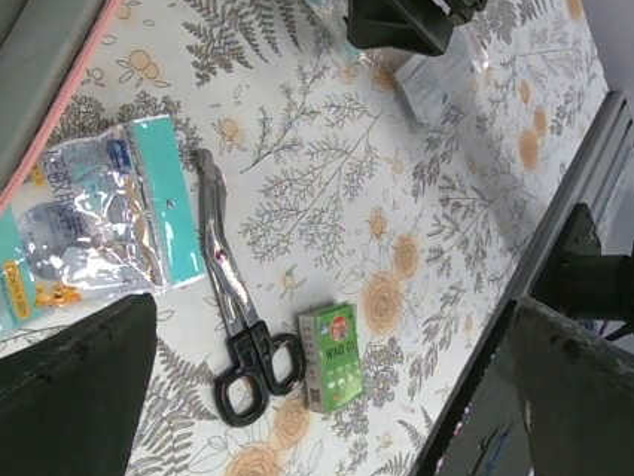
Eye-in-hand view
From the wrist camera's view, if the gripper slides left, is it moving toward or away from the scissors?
toward
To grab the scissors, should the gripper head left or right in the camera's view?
left
